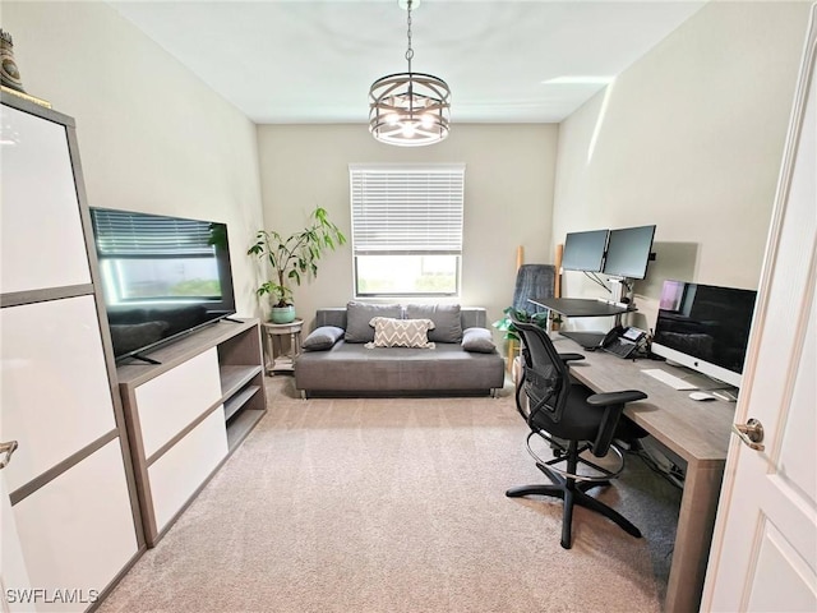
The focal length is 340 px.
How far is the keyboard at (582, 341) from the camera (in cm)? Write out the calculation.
Opposite edges: (559, 334), (605, 334)
Actual span across the line of sight: about 33.3 cm
Span in the image = 605 - 559 = 46 px
Depth = focal length * actual span / span in the image = 340 * 33.3 / 46 = 246.1 cm
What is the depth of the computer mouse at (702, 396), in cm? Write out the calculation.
Opposite edges: (688, 396), (716, 398)
Actual span across the line of sight: about 13.0 cm
Span in the image = sqrt((716 - 688)^2 + (398 - 396)^2) = 28 px
Depth = focal length * actual span / span in the image = 340 * 13.0 / 28 = 157.9 cm
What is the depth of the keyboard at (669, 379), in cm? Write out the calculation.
Opposite edges: (641, 370), (698, 389)
Actual span across the line of sight: about 30.9 cm
Span in the image = sqrt((698 - 641)^2 + (389 - 370)^2) = 60 px
Depth = focal length * actual span / span in the image = 340 * 30.9 / 60 = 175.1 cm
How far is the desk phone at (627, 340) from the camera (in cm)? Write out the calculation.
Opposite edges: (602, 343), (646, 343)
Actual span across the line of sight: about 28.1 cm
Span in the image = 646 - 602 = 44 px
Depth = focal length * actual span / span in the image = 340 * 28.1 / 44 = 217.1 cm
